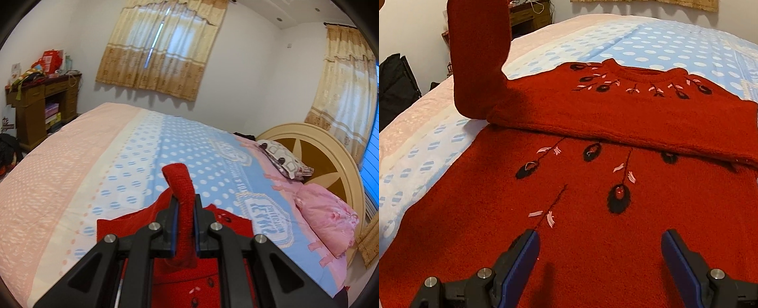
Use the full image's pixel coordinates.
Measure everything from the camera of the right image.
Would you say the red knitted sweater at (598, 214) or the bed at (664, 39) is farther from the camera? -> The bed.
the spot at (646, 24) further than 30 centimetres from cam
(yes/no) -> Yes.
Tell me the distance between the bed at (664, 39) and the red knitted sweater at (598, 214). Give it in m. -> 0.643 metres.
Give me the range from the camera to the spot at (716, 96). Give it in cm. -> 25.7 centimetres.
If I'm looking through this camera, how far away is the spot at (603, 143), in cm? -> 22.0 centimetres.
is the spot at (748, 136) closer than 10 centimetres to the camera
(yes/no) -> No.
